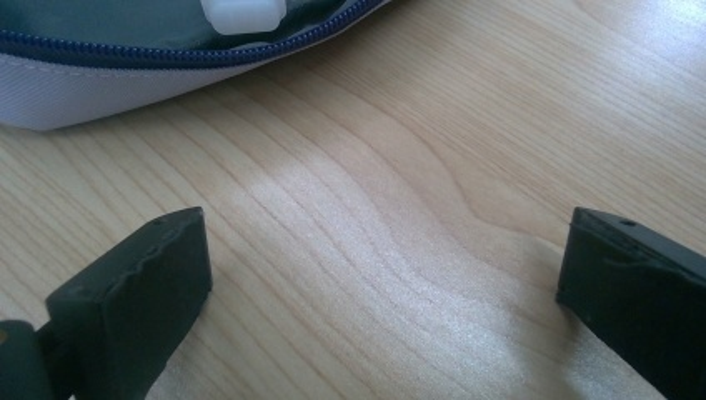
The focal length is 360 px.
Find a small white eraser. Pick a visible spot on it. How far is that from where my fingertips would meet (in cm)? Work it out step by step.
Where the fingertips would meet: pixel (380, 220), depth: about 11.2 cm
Small white eraser: pixel (237, 17), depth: about 10.7 cm
Forward = object depth - fingertip depth = 10.7 - 11.2 = -0.5 cm
Right of the fingertips: about -4.3 cm
Down from the fingertips: about -6.1 cm
Total distance = sqrt(forward^2 + right^2 + down^2) = sqrt((-0.5)^2 + (-4.3)^2 + (-6.1)^2) = 7.5 cm
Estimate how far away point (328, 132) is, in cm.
11.8
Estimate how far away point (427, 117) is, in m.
0.121
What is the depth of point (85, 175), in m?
0.111
